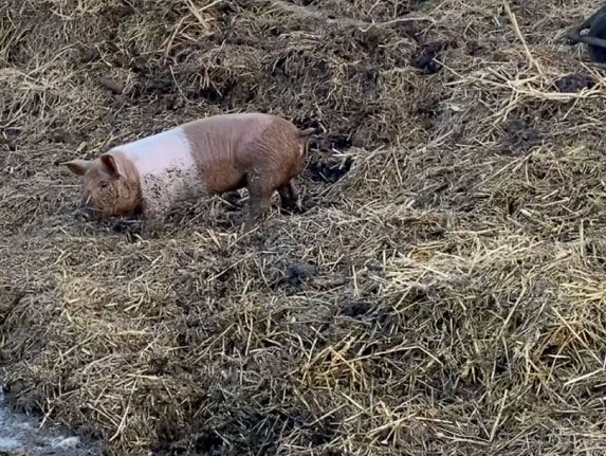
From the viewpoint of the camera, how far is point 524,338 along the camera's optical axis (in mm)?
4514

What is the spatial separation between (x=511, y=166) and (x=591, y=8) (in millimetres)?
3123

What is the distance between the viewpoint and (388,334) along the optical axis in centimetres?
474

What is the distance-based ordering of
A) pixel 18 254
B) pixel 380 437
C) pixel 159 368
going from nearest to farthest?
1. pixel 380 437
2. pixel 159 368
3. pixel 18 254

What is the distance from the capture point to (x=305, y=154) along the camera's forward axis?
7.32 meters

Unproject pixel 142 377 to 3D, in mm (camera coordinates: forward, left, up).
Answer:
(5023, 717, -664)

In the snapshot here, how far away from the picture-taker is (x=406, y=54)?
7922 mm

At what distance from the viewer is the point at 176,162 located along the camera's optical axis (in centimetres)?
661

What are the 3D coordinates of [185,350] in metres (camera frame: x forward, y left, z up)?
(5.27, 0.55, -0.57)

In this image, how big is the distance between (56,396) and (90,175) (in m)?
1.95

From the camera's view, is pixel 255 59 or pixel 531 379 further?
pixel 255 59

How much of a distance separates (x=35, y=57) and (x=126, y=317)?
4519 millimetres

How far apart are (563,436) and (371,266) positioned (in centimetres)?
145

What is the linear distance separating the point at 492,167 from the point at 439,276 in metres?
1.39

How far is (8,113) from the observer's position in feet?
29.5

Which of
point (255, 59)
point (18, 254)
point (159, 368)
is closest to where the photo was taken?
point (159, 368)

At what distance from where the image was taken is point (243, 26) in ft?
29.6

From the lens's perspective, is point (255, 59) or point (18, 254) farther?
point (255, 59)

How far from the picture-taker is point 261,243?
6.16m

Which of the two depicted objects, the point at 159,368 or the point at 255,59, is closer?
the point at 159,368

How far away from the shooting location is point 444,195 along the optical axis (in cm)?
611

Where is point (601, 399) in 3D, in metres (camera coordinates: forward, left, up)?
(4.34, -1.12, -0.64)

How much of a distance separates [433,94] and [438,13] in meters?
1.34
